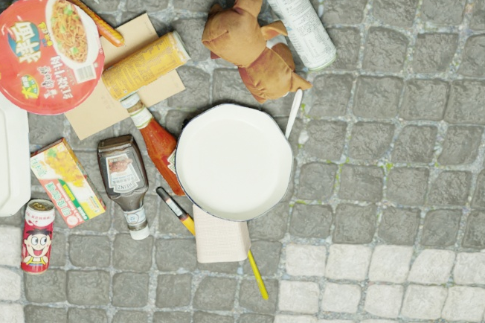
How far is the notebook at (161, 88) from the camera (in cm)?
117.9
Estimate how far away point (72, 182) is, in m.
1.226
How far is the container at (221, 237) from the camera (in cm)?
123.0
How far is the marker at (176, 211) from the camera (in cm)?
127.1
